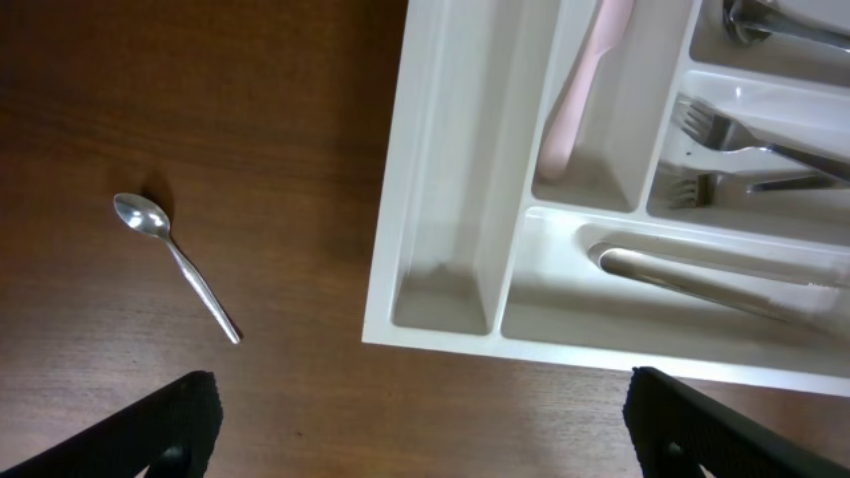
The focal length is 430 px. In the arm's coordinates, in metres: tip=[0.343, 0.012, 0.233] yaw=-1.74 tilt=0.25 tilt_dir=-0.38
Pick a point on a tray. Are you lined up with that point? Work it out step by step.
Tray: pixel (488, 287)
Spot straight below the gripper: (408, 229)
Offset right in the image ≈ 0.059 m
Offset up in the image ≈ -0.049 m
Image right, in the arm's axes = (cos(yaw), sin(yaw)) = (cos(-1.74), sin(-1.74)) = (-0.168, -0.986)
Image up, in the arm's axes = (-sin(yaw), cos(yaw)) = (0.986, -0.168)
Move = offset right · image right + offset up · image up = 0.059 · (-0.168, -0.986) + (-0.049) · (0.986, -0.168) = (-0.058, -0.050) m
New position = tip + move = (0.343, 0.012) + (-0.058, -0.050) = (0.285, -0.038) m
Length of the move = √((-0.058)² + (-0.050)²) = 0.077 m
Lined up (within 0.02 m)? 0.077 ≥ 0.02, so no
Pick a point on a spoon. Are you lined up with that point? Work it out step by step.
Spoon: pixel (140, 213)
Spot straight below the gripper: (408, 229)
Offset right in the image ≈ -0.191 m
Offset up in the image ≈ 0.007 m
Image right, in the arm's axes = (cos(yaw), sin(yaw)) = (cos(-1.74), sin(-1.74)) = (-0.168, -0.986)
Image up, in the arm's axes = (-sin(yaw), cos(yaw)) = (0.986, -0.168)
Move = offset right · image right + offset up · image up = -0.191 · (-0.168, -0.986) + 0.007 · (0.986, -0.168) = (0.039, 0.187) m
New position = tip + move = (0.343, 0.012) + (0.039, 0.187) = (0.382, 0.199) m
Length of the move = √(0.039² + 0.187²) = 0.191 m
Lined up (within 0.02 m)? 0.191 ≥ 0.02, so no
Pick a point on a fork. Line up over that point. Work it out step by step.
Fork: pixel (712, 128)
Spot straight below the gripper: (408, 229)
Offset right in the image ≈ 0.229 m
Offset up in the image ≈ 0.071 m
Image right, in the arm's axes = (cos(yaw), sin(yaw)) = (cos(-1.74), sin(-1.74)) = (-0.168, -0.986)
Image up, in the arm's axes = (-sin(yaw), cos(yaw)) = (0.986, -0.168)
Move = offset right · image right + offset up · image up = 0.229 · (-0.168, -0.986) + 0.071 · (0.986, -0.168) = (0.032, -0.238) m
New position = tip + move = (0.343, 0.012) + (0.032, -0.238) = (0.375, -0.226) m
Length of the move = √(0.032² + (-0.238)²) = 0.240 m
Lined up to begin with (within 0.02 m)? 0.240 ≥ 0.02, so no
